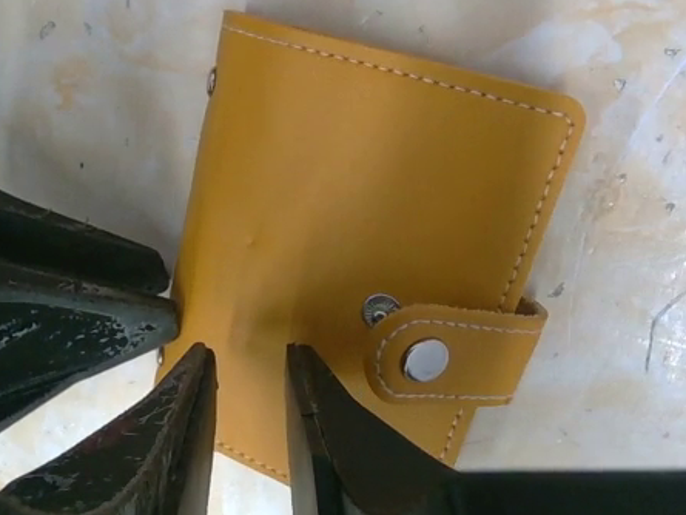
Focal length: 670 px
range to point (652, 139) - 5 inches
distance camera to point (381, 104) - 5 inches
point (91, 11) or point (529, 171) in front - point (529, 171)
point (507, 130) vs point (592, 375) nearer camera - point (507, 130)
